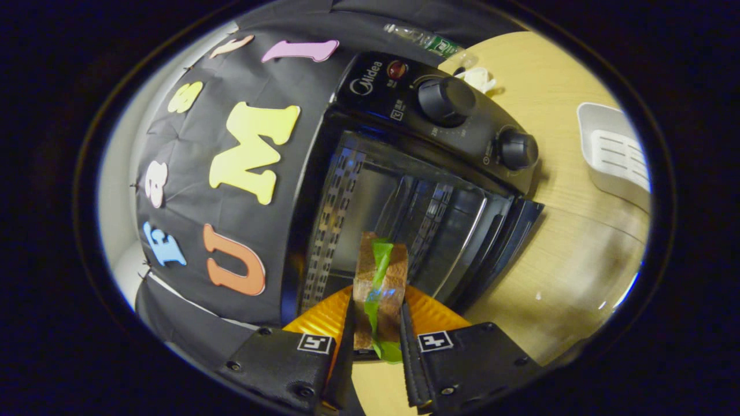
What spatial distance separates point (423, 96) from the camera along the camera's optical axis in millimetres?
80

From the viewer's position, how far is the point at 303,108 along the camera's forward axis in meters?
0.447

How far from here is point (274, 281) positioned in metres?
0.577

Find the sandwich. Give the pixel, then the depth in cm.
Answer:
[378,294], 10.2 cm

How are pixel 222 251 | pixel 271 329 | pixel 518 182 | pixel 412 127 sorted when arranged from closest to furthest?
pixel 271 329
pixel 412 127
pixel 518 182
pixel 222 251

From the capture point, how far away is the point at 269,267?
561 millimetres

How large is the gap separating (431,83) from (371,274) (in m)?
0.132

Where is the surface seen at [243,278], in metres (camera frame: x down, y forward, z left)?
(0.299, 0.558, 0.508)

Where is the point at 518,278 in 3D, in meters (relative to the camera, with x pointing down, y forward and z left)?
(0.076, 0.132, -0.150)

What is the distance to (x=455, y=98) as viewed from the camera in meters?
0.074

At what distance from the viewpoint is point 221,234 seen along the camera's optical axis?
0.502 metres

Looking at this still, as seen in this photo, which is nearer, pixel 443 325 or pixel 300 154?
pixel 443 325

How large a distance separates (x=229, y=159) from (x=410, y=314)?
0.667 m

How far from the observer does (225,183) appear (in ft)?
1.538

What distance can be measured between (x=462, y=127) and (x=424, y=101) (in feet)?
0.099

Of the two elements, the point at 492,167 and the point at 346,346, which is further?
the point at 492,167

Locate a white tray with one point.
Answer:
[615, 156]

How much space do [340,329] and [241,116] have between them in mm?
690

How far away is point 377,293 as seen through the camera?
102mm
